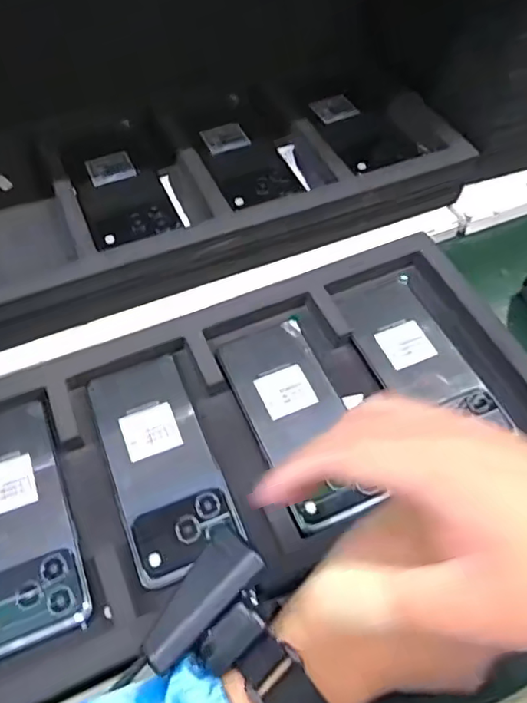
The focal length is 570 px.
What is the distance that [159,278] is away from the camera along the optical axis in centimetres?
45.3

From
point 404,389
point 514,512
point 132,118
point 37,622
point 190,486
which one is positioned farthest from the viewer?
point 132,118

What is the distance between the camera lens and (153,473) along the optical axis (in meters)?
0.417

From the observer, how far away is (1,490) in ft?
1.298

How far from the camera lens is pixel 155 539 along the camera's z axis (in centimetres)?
39.0

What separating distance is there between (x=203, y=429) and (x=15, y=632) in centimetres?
17.8

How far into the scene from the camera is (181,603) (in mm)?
281

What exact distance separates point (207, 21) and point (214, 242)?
0.879ft

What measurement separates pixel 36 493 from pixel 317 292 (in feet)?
0.897

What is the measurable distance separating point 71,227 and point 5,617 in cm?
28.2

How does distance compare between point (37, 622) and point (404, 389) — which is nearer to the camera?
point (37, 622)

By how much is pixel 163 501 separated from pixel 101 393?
97 mm

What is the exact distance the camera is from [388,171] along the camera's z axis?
1.681 ft

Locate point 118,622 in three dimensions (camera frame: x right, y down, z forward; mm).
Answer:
(-89, 164, 356)

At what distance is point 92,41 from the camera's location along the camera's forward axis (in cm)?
51.6

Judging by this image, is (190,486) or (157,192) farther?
(157,192)

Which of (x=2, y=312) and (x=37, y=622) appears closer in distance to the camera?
(x=37, y=622)

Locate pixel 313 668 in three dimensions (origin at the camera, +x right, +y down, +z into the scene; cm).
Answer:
(2.2, 14.4, 27.5)

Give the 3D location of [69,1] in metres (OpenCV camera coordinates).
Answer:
(-0.180, -0.325, 0.497)

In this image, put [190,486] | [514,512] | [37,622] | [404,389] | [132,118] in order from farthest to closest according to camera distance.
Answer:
1. [132,118]
2. [404,389]
3. [190,486]
4. [37,622]
5. [514,512]

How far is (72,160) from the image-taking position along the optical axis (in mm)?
495

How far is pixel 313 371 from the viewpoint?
0.471 meters

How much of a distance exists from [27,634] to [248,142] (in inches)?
17.13
